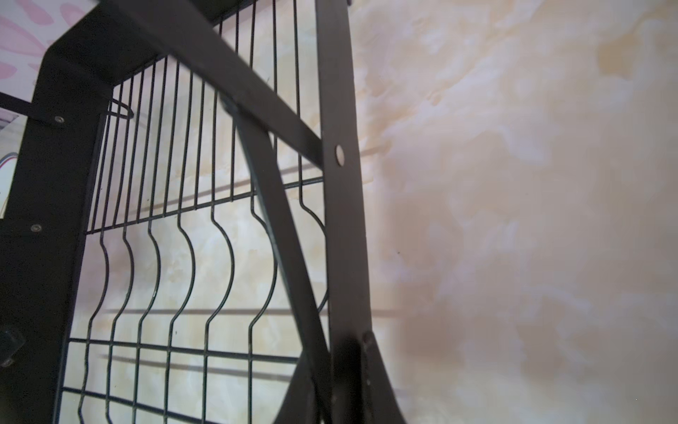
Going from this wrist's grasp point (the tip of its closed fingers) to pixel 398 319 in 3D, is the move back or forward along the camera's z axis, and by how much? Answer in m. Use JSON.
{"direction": "forward", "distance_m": 0.035}

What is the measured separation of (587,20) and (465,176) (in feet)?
0.296

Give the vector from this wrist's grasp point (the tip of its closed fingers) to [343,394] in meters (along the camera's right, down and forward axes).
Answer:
(0.003, -0.005, -0.031)

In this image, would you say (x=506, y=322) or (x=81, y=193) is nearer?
(x=506, y=322)

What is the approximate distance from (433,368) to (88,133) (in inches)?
14.19

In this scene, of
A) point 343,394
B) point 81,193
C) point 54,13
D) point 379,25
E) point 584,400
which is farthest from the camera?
point 54,13

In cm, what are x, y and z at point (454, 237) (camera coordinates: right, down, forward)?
(6.2, 1.2, 12.5)

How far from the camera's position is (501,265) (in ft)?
0.378

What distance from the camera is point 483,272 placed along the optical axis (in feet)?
0.386

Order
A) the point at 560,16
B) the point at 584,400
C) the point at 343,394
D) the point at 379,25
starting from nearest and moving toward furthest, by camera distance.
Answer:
the point at 343,394, the point at 584,400, the point at 560,16, the point at 379,25

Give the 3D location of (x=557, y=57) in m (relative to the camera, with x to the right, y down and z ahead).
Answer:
(0.112, -0.074, 0.120)

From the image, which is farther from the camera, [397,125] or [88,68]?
[88,68]

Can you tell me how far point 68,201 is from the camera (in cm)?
22.5

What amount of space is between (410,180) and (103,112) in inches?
12.82

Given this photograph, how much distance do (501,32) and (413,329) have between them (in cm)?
16.0

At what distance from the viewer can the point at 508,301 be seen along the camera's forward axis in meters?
0.112

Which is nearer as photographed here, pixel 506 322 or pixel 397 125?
pixel 506 322

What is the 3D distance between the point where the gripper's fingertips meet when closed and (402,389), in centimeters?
5.8

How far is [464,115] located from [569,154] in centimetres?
5.1

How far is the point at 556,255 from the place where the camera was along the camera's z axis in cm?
10.8

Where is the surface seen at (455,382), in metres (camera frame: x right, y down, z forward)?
(0.058, 0.077, 0.116)

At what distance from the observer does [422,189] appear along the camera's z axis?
13.5 centimetres

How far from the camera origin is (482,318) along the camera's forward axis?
115 millimetres

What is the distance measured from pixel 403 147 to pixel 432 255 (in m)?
0.061

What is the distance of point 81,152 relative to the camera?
0.237 m

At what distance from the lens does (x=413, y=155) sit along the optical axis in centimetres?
13.9

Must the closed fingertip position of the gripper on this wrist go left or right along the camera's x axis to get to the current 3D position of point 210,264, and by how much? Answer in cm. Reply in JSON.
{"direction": "left", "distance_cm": 9.3}
